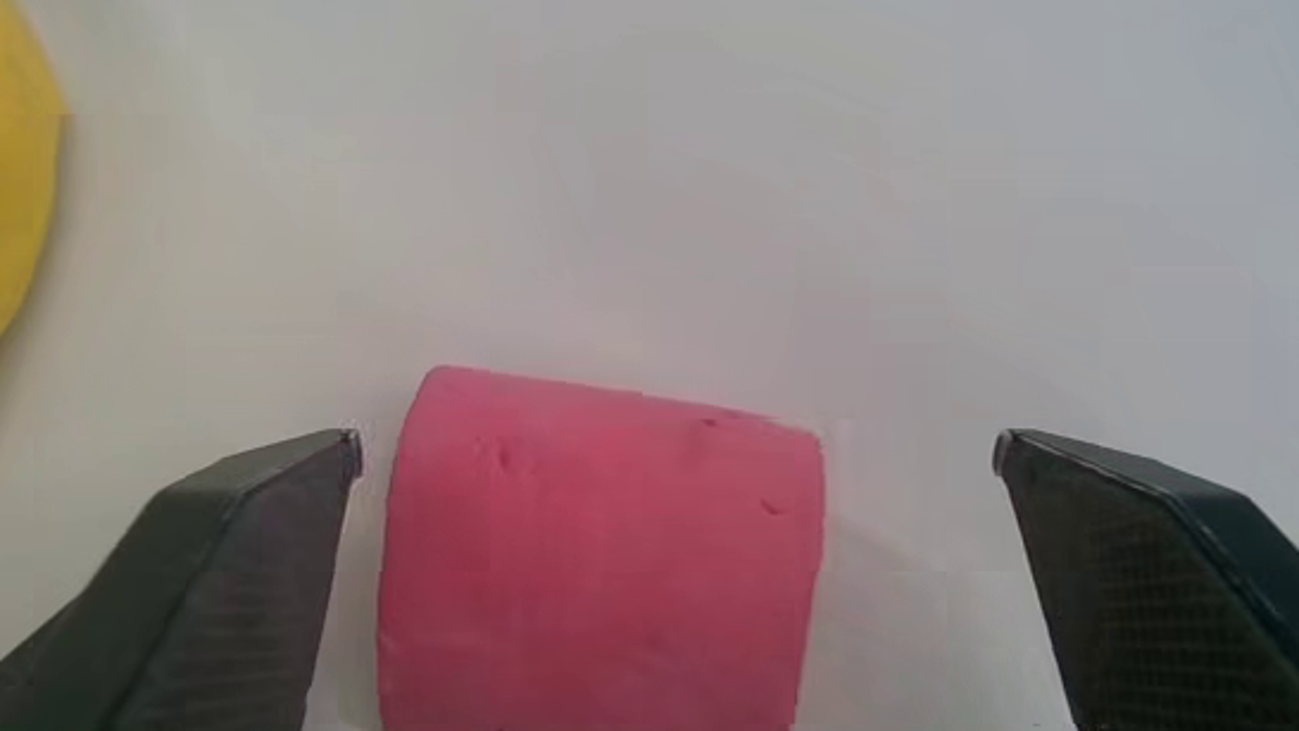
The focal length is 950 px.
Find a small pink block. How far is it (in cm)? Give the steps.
Position in the image: (603, 582)
Opposite edges: (385, 550), (809, 625)
Apparent size = √((809 - 385)² + (625 - 550)²) = 431 px
Actual size ≈ 4.4 cm
Distance from the camera = focal length × actual size / apparent size = 950 × 4.4 / 431 = 9.7 cm
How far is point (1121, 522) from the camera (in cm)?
7.7
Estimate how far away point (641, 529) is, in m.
0.096
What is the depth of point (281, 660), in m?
0.077
